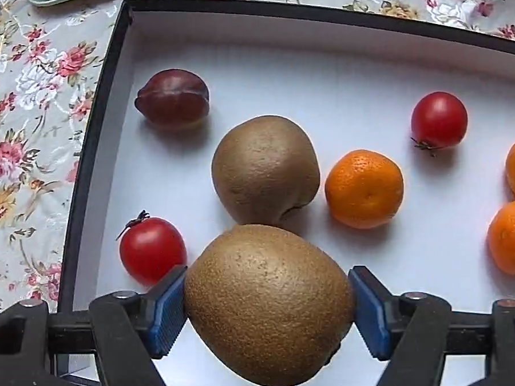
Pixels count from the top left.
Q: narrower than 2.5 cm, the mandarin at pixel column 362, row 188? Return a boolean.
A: false
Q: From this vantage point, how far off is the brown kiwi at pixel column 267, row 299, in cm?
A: It's 11.6 cm away.
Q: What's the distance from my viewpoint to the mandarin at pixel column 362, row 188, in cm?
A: 20.4 cm.
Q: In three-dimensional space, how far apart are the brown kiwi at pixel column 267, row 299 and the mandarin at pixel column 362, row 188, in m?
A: It's about 0.103 m.
